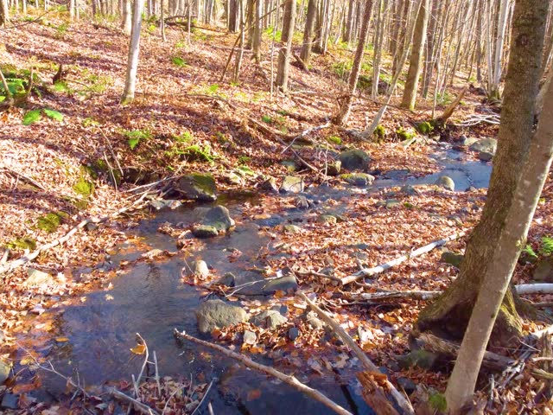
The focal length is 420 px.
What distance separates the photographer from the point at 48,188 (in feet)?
29.0

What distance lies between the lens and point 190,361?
5347 mm

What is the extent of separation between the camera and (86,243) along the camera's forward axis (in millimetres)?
8102

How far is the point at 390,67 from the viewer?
91.6 ft

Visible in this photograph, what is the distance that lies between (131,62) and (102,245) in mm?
5744

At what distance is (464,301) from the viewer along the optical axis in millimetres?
4407

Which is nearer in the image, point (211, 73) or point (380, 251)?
point (380, 251)

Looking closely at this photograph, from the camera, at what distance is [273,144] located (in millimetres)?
13429

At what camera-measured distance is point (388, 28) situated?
1240 inches

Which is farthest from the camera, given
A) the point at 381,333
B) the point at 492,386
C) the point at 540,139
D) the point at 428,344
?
the point at 381,333

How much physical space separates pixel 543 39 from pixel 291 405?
14.3 feet

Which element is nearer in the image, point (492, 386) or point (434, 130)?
point (492, 386)

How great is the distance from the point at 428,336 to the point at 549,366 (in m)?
1.11

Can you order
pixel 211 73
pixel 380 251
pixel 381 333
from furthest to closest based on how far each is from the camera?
pixel 211 73
pixel 380 251
pixel 381 333

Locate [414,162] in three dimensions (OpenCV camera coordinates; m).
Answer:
(4.72, -1.56, 14.57)

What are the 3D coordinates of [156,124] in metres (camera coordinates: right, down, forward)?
(-3.33, -2.32, 11.81)

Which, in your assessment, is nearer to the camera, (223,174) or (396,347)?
(396,347)

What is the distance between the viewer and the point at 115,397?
467 cm

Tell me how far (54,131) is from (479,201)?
35.0 feet

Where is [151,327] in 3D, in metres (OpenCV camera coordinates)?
(-1.78, 1.70, 6.03)

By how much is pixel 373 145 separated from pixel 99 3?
74.0ft

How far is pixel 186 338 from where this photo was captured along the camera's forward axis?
5772 mm

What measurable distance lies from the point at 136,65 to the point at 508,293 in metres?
10.6
